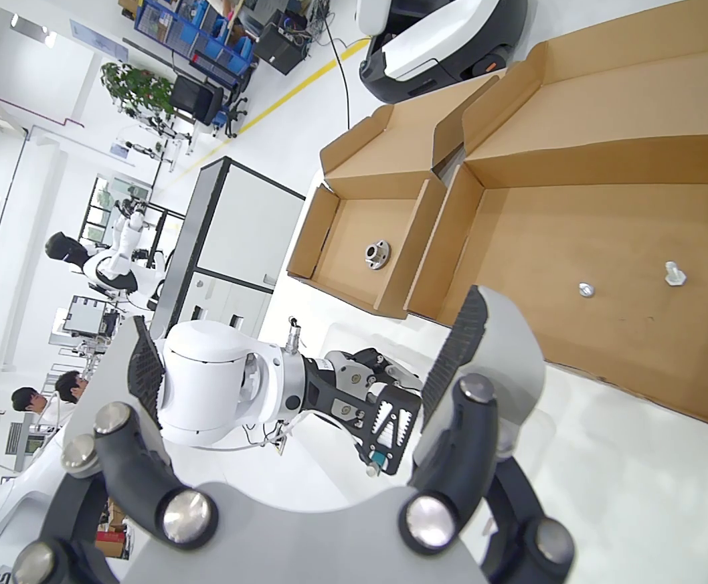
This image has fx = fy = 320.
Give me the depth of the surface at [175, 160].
~489.8 cm.
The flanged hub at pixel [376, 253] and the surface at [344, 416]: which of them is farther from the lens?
The flanged hub at pixel [376, 253].
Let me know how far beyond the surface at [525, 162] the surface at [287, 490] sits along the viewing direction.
~23.5 cm.
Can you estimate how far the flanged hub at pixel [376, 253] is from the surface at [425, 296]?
~16.2 cm.
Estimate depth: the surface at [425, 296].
~45.4 cm.
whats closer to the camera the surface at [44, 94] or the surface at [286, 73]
The surface at [286, 73].
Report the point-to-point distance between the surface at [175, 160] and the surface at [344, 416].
~590.0 cm.
